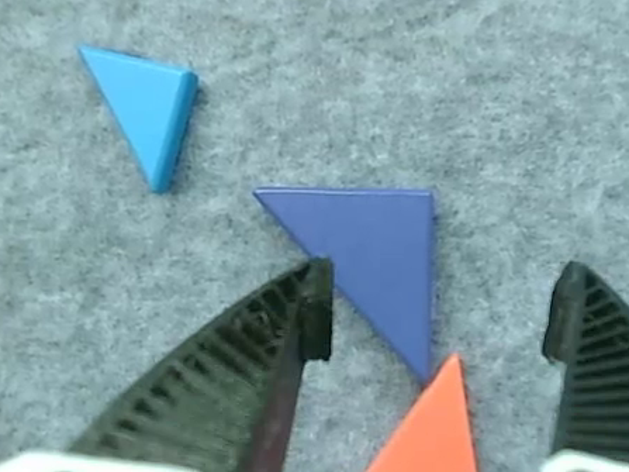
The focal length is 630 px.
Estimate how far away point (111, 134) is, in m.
0.18
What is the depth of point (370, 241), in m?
0.16
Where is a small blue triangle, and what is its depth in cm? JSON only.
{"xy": [149, 96], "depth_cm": 17.2}
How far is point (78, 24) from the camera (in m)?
0.19
